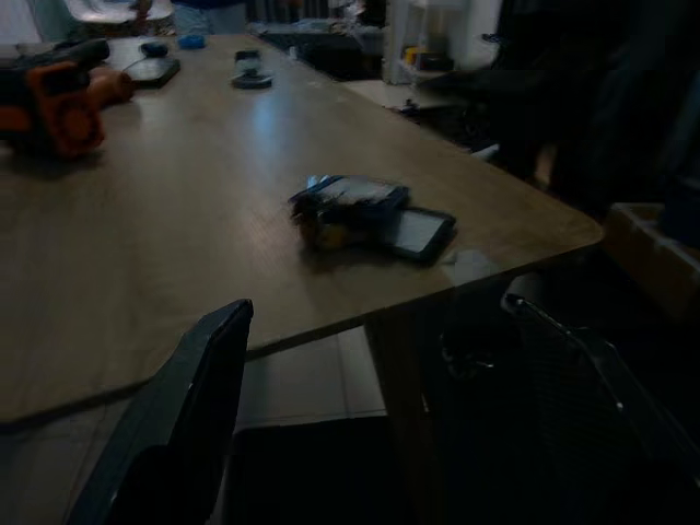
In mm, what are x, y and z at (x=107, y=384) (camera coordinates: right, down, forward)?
(-120, 59, 220)

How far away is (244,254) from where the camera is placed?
1.041 feet

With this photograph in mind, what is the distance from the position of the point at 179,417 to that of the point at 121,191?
15.15 inches

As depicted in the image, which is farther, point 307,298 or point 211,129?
point 211,129

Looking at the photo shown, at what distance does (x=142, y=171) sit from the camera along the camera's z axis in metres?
0.434

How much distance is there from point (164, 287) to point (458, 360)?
0.896 metres

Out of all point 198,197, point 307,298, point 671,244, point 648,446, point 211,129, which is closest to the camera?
point 648,446

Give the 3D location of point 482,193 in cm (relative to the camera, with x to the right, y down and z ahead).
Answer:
(11.9, -6.5, 40.2)

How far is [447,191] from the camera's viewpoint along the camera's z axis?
1.323 feet

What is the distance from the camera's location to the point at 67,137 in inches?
17.19

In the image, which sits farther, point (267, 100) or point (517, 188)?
point (267, 100)

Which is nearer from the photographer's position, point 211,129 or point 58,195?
point 58,195

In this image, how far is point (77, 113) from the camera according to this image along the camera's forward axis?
1.447 ft

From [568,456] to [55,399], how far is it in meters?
0.225

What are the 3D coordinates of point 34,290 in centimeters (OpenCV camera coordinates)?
(-20.0, 1.5, 28.2)

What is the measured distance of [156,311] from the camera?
26.6 cm

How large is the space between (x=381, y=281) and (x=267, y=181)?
183mm

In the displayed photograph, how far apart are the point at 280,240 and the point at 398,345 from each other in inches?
7.56

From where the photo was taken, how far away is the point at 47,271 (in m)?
0.298

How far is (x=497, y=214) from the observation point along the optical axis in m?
0.368

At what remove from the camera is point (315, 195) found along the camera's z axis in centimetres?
32.1

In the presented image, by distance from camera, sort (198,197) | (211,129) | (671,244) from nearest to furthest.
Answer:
(198,197)
(211,129)
(671,244)
